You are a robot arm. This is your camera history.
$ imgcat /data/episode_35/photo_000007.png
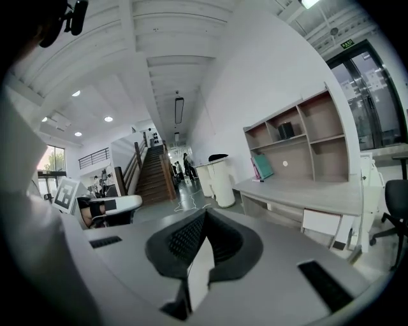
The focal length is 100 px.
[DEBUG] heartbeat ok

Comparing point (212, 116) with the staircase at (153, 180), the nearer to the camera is point (212, 116).
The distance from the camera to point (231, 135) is 150 cm.
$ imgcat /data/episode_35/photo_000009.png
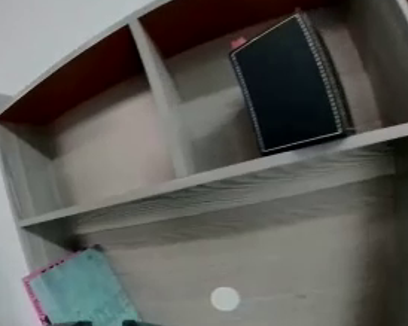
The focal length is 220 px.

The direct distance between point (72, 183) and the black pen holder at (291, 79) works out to 42 cm.
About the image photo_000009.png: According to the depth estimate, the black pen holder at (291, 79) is 23 cm from the camera.
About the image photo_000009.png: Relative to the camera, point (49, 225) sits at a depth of 36 cm.
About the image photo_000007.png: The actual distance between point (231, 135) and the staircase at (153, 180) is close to 305 cm.
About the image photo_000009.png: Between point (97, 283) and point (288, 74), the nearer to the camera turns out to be point (288, 74).
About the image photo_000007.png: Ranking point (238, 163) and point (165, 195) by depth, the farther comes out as point (165, 195).
